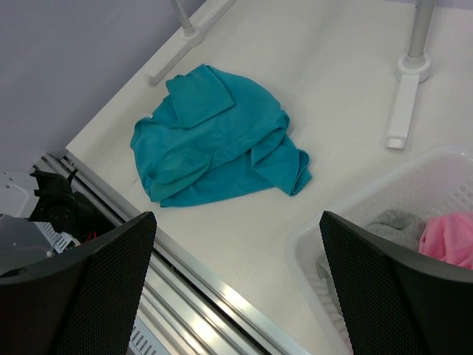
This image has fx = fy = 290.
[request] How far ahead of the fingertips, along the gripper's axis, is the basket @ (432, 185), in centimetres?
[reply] 15.7
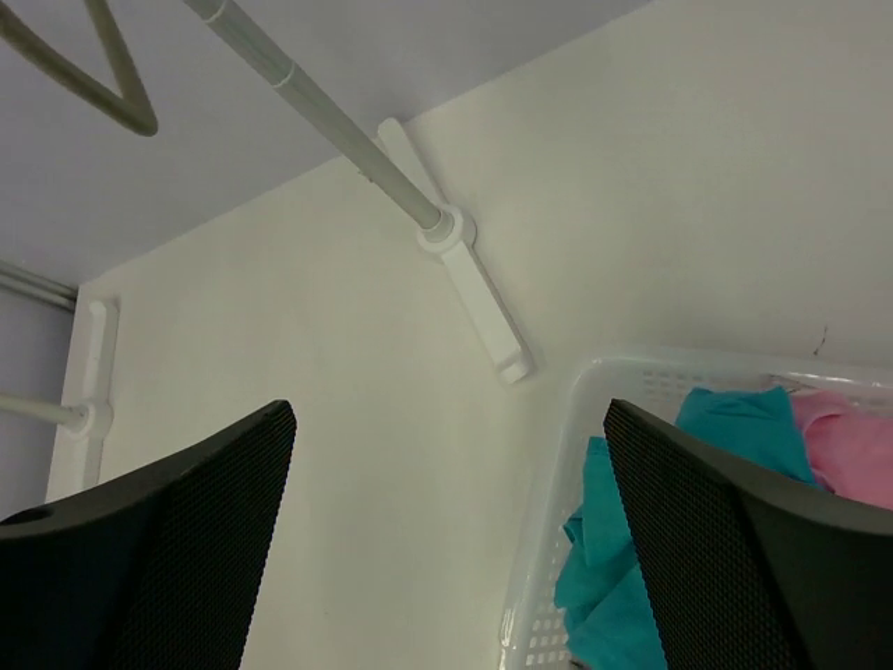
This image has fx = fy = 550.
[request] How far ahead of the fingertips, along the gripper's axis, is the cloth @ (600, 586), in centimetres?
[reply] 1.5
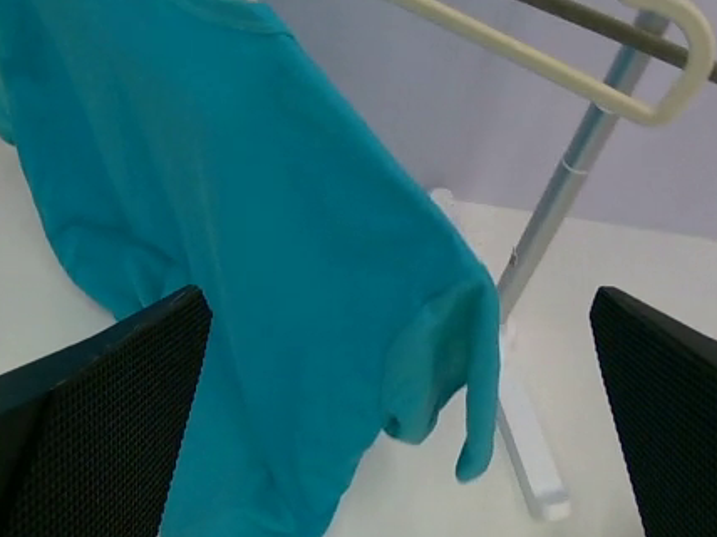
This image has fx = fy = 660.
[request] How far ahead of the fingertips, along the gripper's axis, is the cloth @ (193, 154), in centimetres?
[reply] 19.5
